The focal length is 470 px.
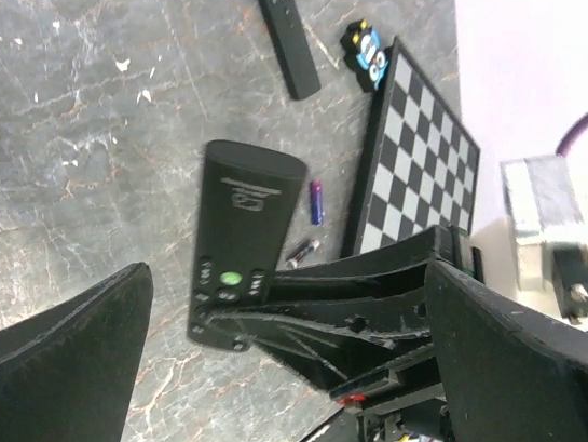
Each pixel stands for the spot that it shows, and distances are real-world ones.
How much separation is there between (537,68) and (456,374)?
73.8 cm

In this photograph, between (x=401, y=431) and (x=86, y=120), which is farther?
(x=401, y=431)

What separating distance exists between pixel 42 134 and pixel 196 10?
0.518ft

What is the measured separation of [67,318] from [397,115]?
51.2 centimetres

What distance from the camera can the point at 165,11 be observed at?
1.105 feet

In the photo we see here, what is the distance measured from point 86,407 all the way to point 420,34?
664mm

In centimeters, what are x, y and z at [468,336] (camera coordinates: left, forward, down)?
(-3.9, 10.5, 2.6)

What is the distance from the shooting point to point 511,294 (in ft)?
0.66

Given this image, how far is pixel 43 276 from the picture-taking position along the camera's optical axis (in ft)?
0.91

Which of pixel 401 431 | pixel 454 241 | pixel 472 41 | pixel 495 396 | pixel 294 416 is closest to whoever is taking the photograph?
pixel 495 396

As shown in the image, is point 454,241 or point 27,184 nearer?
point 454,241

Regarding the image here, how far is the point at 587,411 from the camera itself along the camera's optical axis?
6.5cm

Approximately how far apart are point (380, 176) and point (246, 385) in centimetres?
26.6

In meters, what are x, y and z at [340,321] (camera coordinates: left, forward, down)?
(-0.021, 0.216, 0.046)

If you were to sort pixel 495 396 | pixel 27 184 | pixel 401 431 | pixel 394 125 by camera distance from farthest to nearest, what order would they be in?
pixel 401 431
pixel 394 125
pixel 27 184
pixel 495 396

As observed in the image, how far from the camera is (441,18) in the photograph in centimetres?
70.2

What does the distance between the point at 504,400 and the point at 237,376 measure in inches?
13.32

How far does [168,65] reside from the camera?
1.116ft

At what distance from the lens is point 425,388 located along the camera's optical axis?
8.63 inches

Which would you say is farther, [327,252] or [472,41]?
[472,41]

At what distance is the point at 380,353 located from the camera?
0.737ft

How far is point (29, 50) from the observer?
0.27 m

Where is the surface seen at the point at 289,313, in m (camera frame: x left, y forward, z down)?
(0.002, 0.227, 0.045)
